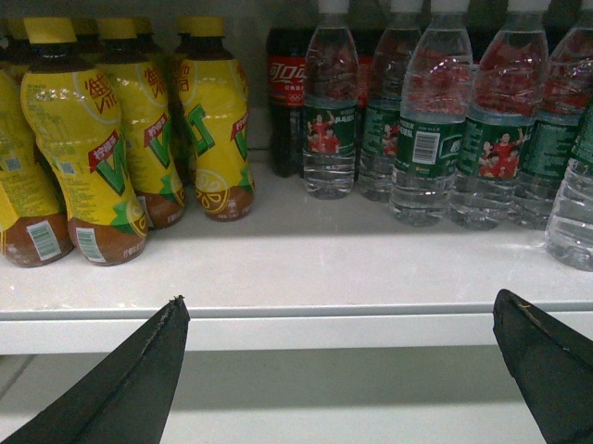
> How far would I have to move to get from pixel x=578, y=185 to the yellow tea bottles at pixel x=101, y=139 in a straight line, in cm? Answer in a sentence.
The distance of pixel x=578, y=185 from the yellow tea bottles at pixel x=101, y=139 is about 39.8 cm.
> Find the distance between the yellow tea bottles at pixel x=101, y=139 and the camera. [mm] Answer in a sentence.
The yellow tea bottles at pixel x=101, y=139 sits 292 mm from the camera.
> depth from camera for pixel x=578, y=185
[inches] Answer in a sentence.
The depth of pixel x=578, y=185 is 12.6 in.
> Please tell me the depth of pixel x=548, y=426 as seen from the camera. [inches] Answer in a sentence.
The estimated depth of pixel x=548, y=426 from the camera is 3.3 in.
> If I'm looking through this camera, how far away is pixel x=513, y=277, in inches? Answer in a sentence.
Pixel x=513, y=277 has a depth from the camera of 13.3 in.
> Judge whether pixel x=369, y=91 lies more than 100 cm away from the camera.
no
